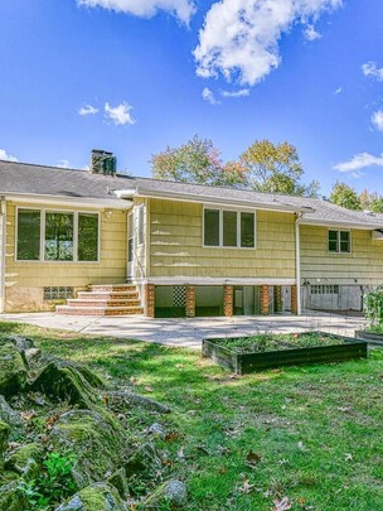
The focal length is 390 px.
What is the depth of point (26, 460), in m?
1.88
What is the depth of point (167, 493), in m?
2.17
